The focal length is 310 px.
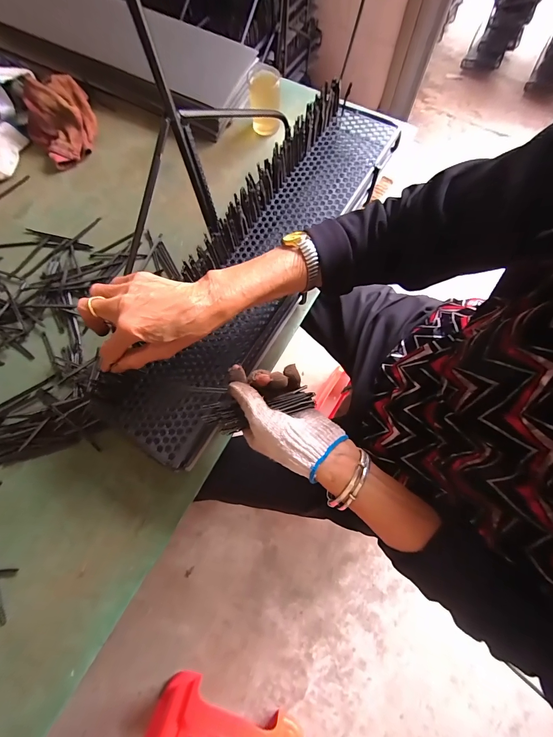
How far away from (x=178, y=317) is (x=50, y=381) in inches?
12.86

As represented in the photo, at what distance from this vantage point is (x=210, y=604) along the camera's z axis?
0.90 m

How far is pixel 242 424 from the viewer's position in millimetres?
327

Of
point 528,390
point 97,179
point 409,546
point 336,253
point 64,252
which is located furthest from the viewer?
point 97,179

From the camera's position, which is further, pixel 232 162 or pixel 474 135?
pixel 474 135

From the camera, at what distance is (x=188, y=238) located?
557 millimetres

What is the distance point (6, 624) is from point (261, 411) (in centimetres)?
45.7

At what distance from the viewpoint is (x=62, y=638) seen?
39.2 centimetres

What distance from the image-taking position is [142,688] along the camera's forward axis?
0.87 meters

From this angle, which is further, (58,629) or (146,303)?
(58,629)

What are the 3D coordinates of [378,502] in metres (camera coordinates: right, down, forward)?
(0.094, 0.124, 0.284)

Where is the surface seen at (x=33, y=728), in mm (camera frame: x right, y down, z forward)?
(-298, 443, 379)

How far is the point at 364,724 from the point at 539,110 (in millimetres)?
2409

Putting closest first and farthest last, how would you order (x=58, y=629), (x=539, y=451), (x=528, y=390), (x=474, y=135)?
(x=539, y=451), (x=528, y=390), (x=58, y=629), (x=474, y=135)

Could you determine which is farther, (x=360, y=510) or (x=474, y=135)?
(x=474, y=135)

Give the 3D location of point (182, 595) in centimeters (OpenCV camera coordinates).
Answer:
(-27.7, 66.9, 90.7)

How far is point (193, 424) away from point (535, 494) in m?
0.32

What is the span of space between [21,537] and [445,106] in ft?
6.64

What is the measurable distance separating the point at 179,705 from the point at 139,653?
0.18 metres

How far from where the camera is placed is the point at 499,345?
26.0 centimetres

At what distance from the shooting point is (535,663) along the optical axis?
10.17 inches

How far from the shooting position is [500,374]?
256 mm

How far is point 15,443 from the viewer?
44.9 cm
